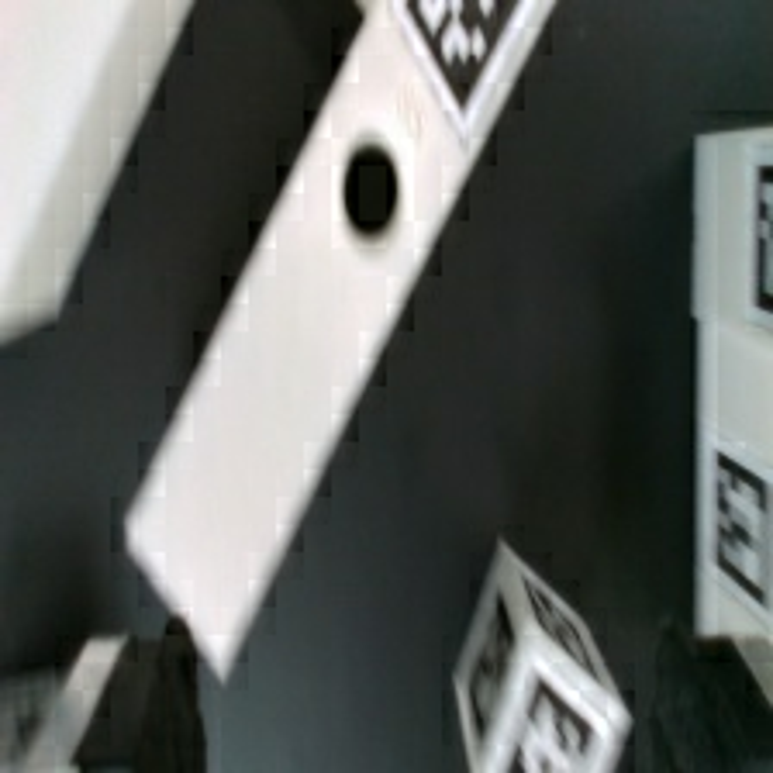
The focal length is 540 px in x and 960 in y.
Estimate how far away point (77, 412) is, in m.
0.170
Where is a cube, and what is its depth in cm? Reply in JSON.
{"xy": [546, 664], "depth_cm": 15.0}
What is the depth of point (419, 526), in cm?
17.8
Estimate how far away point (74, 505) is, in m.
0.173
